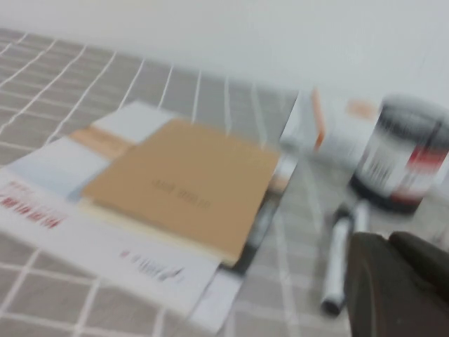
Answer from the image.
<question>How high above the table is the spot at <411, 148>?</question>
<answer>Approx. 82 mm</answer>
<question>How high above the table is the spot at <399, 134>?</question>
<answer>Approx. 90 mm</answer>
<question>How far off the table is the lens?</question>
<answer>Approx. 237 mm</answer>
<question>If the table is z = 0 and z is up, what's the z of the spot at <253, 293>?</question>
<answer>Approx. 0 mm</answer>
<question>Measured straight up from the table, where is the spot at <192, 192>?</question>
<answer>Approx. 15 mm</answer>
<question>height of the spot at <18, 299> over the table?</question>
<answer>Approx. 0 mm</answer>
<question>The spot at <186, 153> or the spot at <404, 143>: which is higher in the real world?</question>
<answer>The spot at <404, 143></answer>
